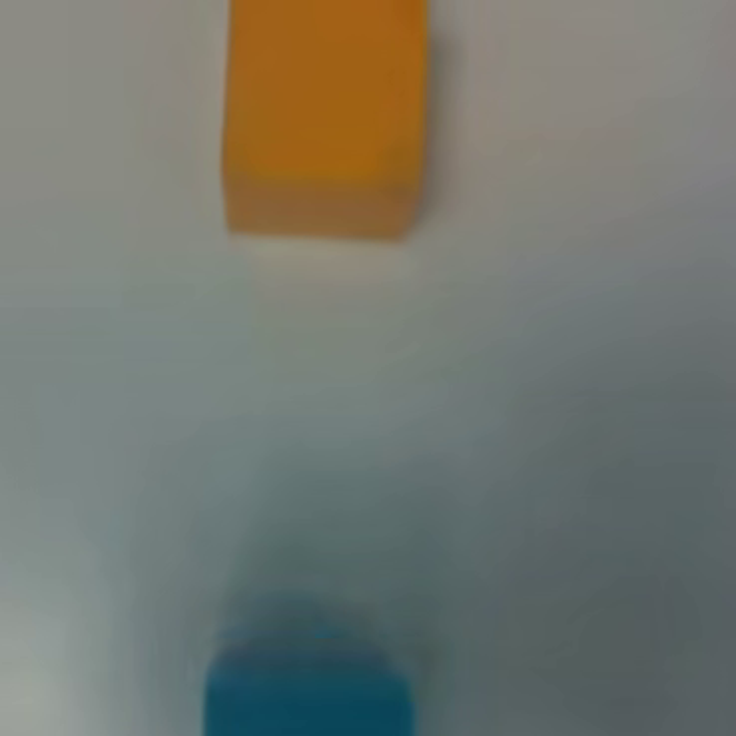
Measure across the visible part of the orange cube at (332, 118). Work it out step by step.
Actual span ≈ 4.0 cm
Edges: (225, 115), (426, 121)
Span in the image = √((426 - 225)² + (121 - 115)²) = 201 px
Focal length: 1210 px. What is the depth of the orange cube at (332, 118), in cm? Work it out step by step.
Distance from the camera = focal length × actual span / span in the image = 1210 × 4.0 / 201 = 24.1 cm
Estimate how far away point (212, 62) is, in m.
0.284
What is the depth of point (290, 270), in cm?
27.8
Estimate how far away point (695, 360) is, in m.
0.276
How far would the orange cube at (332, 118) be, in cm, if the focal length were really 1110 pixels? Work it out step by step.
Distance from the camera = focal length × actual span / span in the image = 1110 × 4.0 / 201 = 22.1 cm
